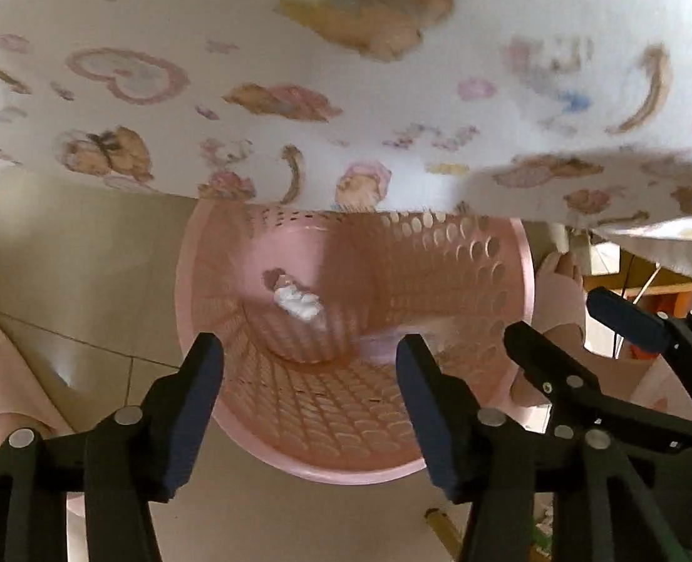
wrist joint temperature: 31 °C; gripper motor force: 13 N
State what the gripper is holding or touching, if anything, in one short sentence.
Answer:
The gripper doesn't appear to be holding or touching anything.
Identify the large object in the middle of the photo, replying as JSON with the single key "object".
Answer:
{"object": "pink plastic basket"}
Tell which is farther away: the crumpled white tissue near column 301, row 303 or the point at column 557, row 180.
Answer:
The crumpled white tissue near column 301, row 303.
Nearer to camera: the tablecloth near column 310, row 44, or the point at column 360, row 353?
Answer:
The tablecloth near column 310, row 44.
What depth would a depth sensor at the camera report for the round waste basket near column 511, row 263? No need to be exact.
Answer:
11 inches.
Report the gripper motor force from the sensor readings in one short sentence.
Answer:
The gripper motor force is 13 N.
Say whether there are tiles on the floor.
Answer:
Yes, the floor is tiled.
